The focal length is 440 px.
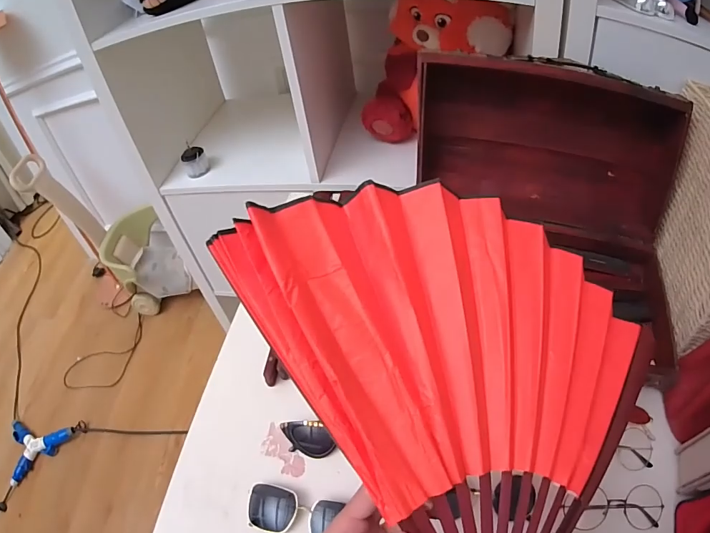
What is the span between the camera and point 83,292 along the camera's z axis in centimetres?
167.3

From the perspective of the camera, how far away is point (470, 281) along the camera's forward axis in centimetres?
28.9

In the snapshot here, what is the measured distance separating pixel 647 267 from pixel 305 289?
0.564 metres

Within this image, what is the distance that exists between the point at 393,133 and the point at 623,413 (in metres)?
0.621

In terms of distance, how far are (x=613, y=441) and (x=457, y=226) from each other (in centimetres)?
21.0

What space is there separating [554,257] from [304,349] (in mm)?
239

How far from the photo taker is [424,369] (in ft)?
0.804

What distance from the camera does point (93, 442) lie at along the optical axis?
1207mm

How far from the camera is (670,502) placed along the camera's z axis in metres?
0.357

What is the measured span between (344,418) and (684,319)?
518 mm

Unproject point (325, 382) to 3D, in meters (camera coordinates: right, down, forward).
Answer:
(-0.015, 0.060, 0.220)

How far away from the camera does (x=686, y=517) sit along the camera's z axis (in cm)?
32.4

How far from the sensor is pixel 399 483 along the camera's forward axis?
0.213 m

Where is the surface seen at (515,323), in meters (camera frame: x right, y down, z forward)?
(0.115, 0.039, 0.297)

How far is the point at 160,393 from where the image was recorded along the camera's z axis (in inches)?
51.64

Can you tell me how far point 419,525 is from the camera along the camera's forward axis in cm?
21.3

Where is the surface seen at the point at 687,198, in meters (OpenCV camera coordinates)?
(0.467, -0.113, 0.482)
